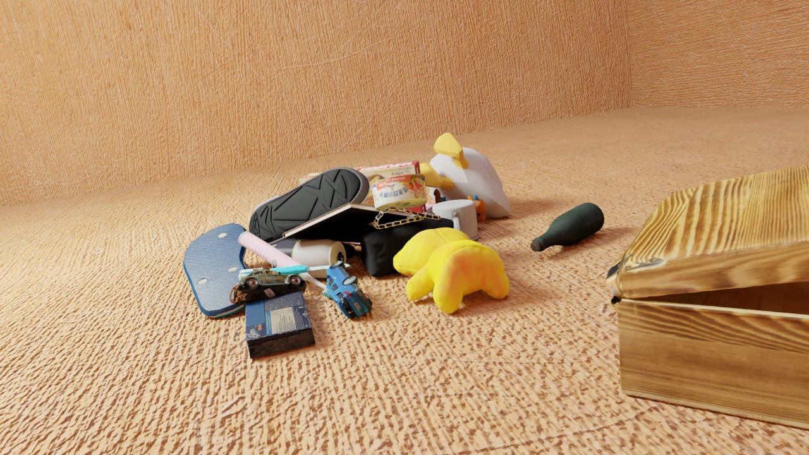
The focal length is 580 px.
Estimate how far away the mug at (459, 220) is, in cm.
106.7
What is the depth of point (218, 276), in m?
0.937
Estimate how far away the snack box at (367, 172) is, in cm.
114.7
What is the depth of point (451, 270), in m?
0.783
